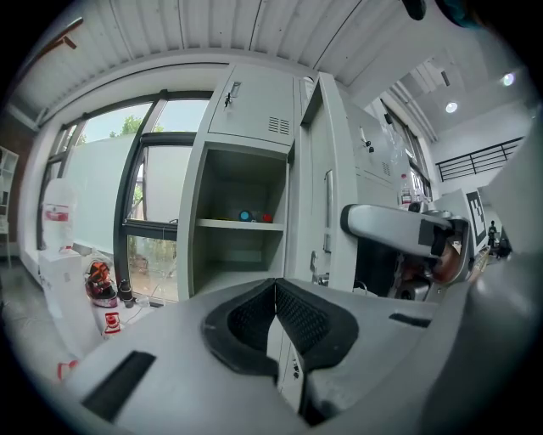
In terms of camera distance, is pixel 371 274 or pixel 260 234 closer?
pixel 371 274

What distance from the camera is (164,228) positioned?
0.821 meters

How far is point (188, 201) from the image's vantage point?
10.99 inches

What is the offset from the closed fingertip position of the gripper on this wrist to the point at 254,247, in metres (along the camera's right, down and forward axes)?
(-0.106, 0.123, 0.600)

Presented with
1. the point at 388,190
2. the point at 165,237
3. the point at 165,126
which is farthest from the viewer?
the point at 165,126

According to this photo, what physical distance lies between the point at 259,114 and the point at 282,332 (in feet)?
2.253

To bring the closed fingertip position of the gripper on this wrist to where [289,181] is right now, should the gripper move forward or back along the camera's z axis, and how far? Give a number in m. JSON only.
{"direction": "forward", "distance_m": 0.245}

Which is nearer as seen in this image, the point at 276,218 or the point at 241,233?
the point at 276,218

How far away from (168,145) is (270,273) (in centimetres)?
139.9

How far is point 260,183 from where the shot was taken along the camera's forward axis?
703 millimetres

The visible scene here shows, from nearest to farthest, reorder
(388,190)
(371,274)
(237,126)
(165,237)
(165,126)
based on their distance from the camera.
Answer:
(371,274) → (237,126) → (388,190) → (165,237) → (165,126)

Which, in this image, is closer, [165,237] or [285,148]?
[285,148]

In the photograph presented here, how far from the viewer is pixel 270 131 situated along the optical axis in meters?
0.350

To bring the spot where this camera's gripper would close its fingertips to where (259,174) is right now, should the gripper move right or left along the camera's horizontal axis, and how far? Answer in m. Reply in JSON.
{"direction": "left", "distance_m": 0.066}

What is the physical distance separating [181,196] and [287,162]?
0.305 metres

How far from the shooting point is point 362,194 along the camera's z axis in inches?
16.89

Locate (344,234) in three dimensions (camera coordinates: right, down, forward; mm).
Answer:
(64, 16, 105)

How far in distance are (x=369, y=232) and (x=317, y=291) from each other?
59 millimetres

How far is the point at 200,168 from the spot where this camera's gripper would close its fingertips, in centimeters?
33.1

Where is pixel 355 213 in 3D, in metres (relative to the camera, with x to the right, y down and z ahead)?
(0.066, -0.002, 0.091)

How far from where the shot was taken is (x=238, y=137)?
32.4 centimetres

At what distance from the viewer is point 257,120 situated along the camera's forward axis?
34.3 centimetres

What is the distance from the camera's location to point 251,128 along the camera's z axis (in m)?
0.335

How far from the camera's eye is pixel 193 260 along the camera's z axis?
0.976ft

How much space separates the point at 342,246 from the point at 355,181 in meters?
0.066

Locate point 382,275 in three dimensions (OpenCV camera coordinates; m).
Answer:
(0.121, 0.065, 0.109)

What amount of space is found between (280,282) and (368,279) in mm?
107
